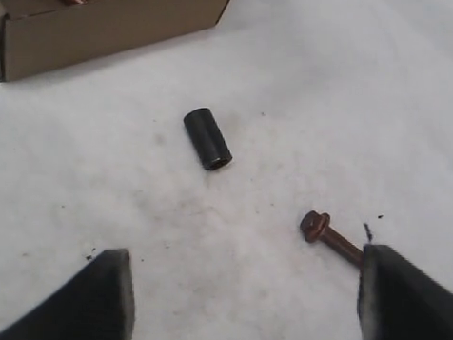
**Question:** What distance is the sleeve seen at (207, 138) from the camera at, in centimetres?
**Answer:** It's about 27.2 centimetres away.

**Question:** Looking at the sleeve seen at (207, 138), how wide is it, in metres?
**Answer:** I'd estimate 0.018 metres.

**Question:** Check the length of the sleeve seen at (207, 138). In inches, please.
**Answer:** I'd say 1.5 inches.

